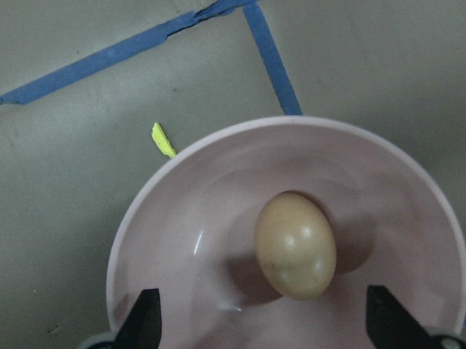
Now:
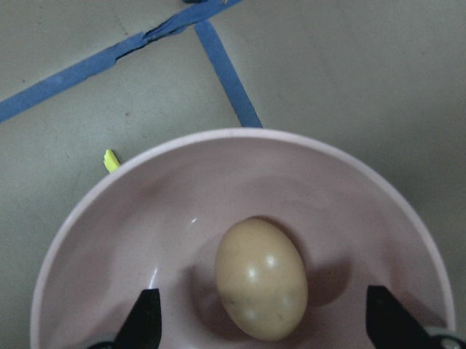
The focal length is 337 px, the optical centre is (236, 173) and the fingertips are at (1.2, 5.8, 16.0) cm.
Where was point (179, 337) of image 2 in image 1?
[214, 294]
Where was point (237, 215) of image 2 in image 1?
[273, 189]
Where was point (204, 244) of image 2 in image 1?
[241, 214]
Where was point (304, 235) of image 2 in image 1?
[334, 209]
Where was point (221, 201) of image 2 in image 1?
[259, 177]
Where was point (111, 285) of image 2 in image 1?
[161, 247]
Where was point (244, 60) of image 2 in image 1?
[288, 44]
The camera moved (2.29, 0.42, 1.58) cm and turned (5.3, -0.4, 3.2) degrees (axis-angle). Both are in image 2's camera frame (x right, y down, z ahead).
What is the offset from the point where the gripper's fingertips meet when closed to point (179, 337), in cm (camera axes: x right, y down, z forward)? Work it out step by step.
Same point in image 1: (214, 294)
Lens distortion: small
Without the rotation = (214, 294) rotated by (-5.3, 0.4, -3.2) degrees = (223, 331)
Parallax in x = 223 - 179 = 44 px
Pixels from centre = 223 - 236 = -13 px
Depth = (focal length × move right - pixels from centre × move ahead) / parallax = (337 × 2.29 - (-13) × 1.58) / 44 = (771.73 - (-20.54)) / 44 = 792.27 / 44 = 18.0 cm
Right of the camera = (x - centre x) × depth / focal length = (179 - 236) × 18.0 / 337 = -3.0 cm
Down from the camera = (y - centre y) × depth / focal length = (337 - 173) × 18.0 / 337 = 8.8 cm
Offset = (right, down, depth) - fingertips = (-3.0, 8.8, 18.0) - (1.2, 5.8, 16.0) = (-4.2, 3.0, 2.0) cm
Is that point where the fingertips would close? no
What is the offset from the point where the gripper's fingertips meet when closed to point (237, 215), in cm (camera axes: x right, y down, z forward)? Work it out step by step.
Same point in image 1: (273, 189)
Lens distortion: small
Without the rotation = (273, 189) rotated by (-5.3, 0.4, -3.2) degrees = (277, 218)
Parallax in x = 277 - 237 = 40 px
Pixels from centre = 277 - 236 = 41 px
Depth = (focal length × move right - pixels from centre × move ahead) / parallax = (337 × 2.29 - 41 × 1.58) / 40 = (771.73 - 64.78) / 40 = 706.95 / 40 = 17.7 cm
Right of the camera = (x - centre x) × depth / focal length = (237 - 236) × 17.7 / 337 = 0.1 cm
Down from the camera = (y - centre y) × depth / focal length = (215 - 173) × 17.7 / 337 = 2.2 cm
Offset = (right, down, depth) - fingertips = (0.1, 2.2, 17.7) - (1.2, 5.8, 16.0) = (-1.1, -3.6, 1.7) cm
Is that point where the fingertips would close? no
